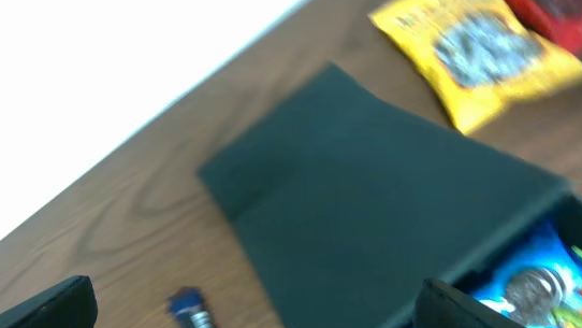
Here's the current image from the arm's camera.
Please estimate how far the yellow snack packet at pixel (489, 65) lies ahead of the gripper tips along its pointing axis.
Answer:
~25.0 cm
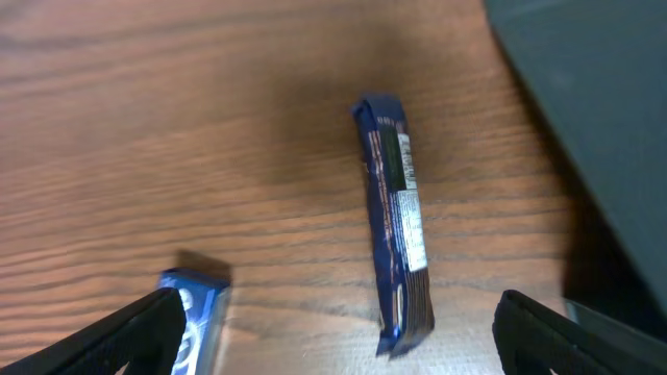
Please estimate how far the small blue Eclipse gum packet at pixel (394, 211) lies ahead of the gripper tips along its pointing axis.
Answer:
~7.8 cm
